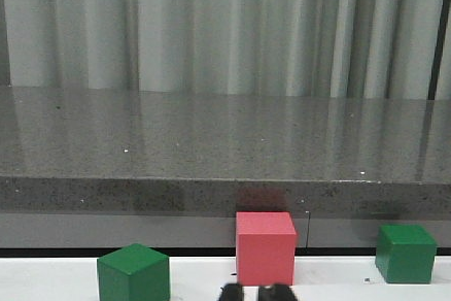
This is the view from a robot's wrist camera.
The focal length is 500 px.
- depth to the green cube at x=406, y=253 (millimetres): 536
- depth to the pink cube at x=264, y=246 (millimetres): 514
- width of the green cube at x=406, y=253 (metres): 0.062
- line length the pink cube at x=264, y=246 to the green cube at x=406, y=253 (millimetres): 152
